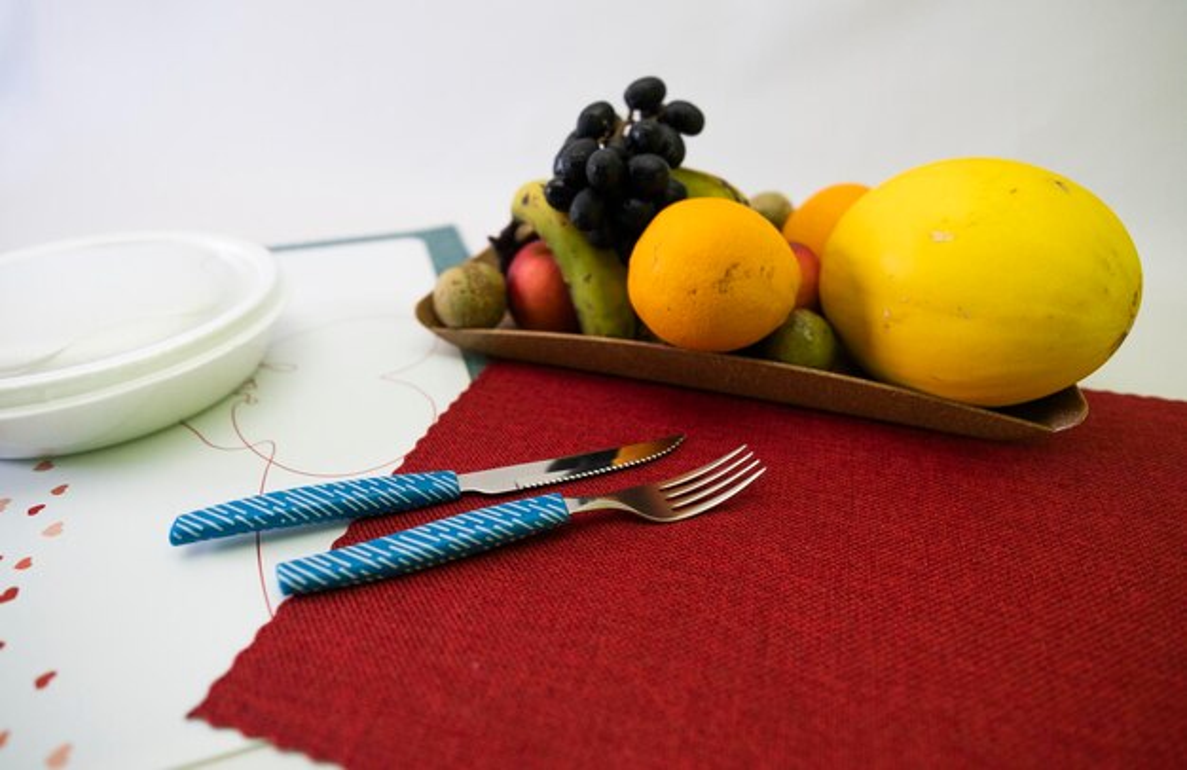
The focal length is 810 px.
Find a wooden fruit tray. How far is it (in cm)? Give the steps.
Position in the image: (768, 382)
Edges: (416, 313), (1081, 421)
Size in pixels = sqrt((1081 - 416)^2 + (421 - 313)^2) = 674 px
Physical size ≈ 35.1 cm
Distance from the camera = focal length * physical size / size in pixels = 810 * 35.1 / 674 = 42.2 cm
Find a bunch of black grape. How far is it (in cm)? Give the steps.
Position in the image: (622, 165)
Edges: (581, 230), (666, 88)
Size in pixels = sqrt((666 - 581)^2 + (230 - 88)^2) = 165 px
Physical size ≈ 8.8 cm
Distance from the camera = focal length * physical size / size in pixels = 810 * 8.8 / 165 = 43.2 cm
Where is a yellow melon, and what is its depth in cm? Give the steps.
Position in the image: (979, 279)
Edges: (820, 279), (1138, 287)
Size in pixels = sqrt((1138 - 820)^2 + (287 - 279)^2) = 318 px
Physical size ≈ 14.6 cm
Distance from the camera = focal length * physical size / size in pixels = 810 * 14.6 / 318 = 37.2 cm
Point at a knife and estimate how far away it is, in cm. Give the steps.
Position in the image: (397, 492)
Edges: (169, 530), (681, 439)
Size in pixels = sqrt((681 - 169)^2 + (530 - 439)^2) = 520 px
Physical size ≈ 21.9 cm
Distance from the camera = focal length * physical size / size in pixels = 810 * 21.9 / 520 = 34.1 cm
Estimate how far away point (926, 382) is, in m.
0.393
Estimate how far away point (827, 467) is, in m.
0.389
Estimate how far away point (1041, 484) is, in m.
0.377
